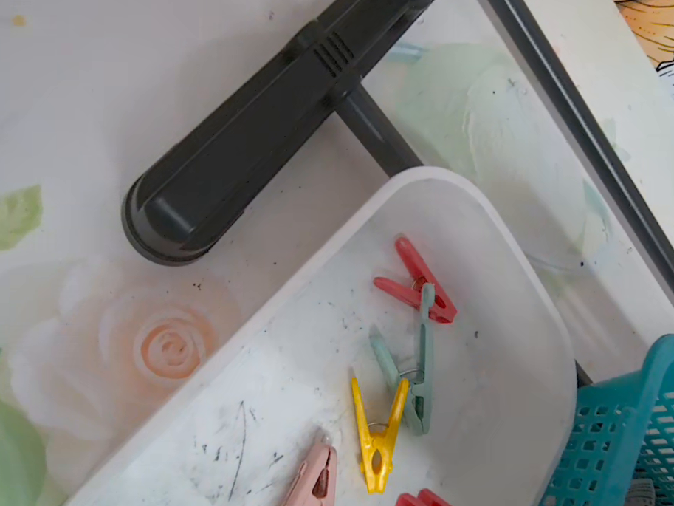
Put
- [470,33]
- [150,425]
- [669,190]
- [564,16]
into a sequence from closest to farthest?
[150,425] < [470,33] < [564,16] < [669,190]

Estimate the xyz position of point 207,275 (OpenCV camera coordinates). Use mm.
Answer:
(-59, 10, 242)

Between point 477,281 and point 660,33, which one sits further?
point 660,33

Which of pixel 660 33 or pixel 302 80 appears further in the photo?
pixel 660 33

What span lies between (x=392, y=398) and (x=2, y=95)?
0.218 meters

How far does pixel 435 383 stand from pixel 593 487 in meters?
0.100

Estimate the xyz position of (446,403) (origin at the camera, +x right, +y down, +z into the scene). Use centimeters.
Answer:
(6.7, 8.5, 28.9)

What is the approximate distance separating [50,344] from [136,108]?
0.102m

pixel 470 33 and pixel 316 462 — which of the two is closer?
pixel 316 462

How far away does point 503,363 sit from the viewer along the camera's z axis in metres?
0.293

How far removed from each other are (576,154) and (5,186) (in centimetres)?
37.7

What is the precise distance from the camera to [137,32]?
0.814 feet

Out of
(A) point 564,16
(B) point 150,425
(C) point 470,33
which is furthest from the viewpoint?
(A) point 564,16

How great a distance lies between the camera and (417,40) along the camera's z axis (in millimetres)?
331

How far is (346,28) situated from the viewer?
0.841ft

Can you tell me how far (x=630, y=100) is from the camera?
45.0 centimetres

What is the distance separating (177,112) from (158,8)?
48mm

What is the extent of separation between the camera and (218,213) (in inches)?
8.50

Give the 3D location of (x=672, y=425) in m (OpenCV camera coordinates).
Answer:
(0.209, 0.100, 0.280)

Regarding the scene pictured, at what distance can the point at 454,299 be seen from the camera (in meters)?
0.298

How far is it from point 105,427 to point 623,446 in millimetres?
225

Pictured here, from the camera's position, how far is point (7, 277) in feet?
0.686

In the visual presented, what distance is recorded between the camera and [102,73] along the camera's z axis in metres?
0.238
